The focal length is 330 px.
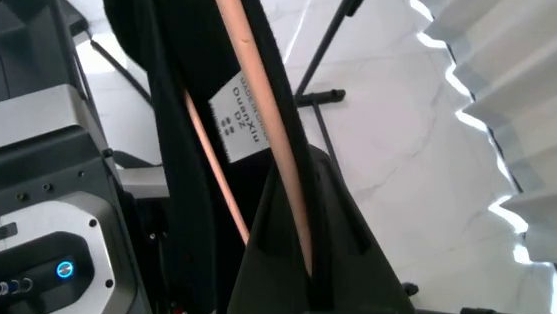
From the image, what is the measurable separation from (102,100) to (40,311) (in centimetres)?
82.1

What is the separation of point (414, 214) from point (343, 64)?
63.5 centimetres

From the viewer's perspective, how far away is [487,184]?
125.4cm

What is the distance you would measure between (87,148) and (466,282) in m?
1.231

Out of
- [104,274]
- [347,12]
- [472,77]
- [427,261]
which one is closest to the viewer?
[104,274]

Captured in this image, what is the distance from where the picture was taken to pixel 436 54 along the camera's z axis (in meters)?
1.423

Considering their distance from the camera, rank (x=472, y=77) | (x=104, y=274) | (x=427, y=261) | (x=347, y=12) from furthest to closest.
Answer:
1. (x=472, y=77)
2. (x=427, y=261)
3. (x=347, y=12)
4. (x=104, y=274)

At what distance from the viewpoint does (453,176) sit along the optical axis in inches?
48.77

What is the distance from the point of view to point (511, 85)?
1.179m

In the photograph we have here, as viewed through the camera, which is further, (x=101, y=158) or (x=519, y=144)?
(x=519, y=144)

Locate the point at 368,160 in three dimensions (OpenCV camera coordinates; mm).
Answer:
(328, 13, 1189)

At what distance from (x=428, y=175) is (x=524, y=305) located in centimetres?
54.6

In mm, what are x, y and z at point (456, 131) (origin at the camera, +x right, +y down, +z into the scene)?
(717, -102, 1313)

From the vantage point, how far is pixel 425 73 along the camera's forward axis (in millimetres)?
1381

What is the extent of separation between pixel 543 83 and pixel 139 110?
4.321 feet

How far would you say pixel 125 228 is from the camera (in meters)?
0.321

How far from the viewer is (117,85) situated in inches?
39.56

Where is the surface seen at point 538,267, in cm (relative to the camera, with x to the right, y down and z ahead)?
(94.8, 40.3, 117.5)

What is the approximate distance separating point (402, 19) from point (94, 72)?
126.0 cm

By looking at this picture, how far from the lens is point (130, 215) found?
1.159 ft

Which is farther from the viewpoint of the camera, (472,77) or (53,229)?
(472,77)

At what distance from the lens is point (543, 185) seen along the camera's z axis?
3.766 feet
